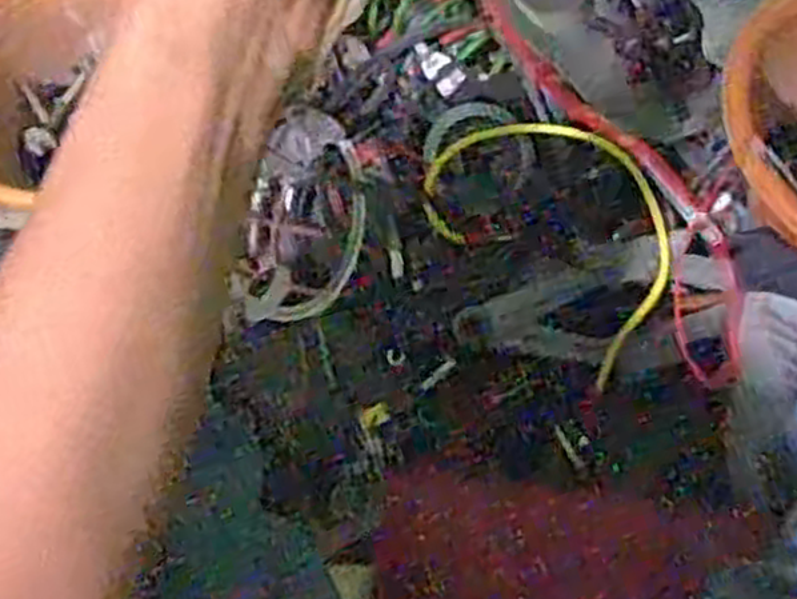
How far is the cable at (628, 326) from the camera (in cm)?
86.2
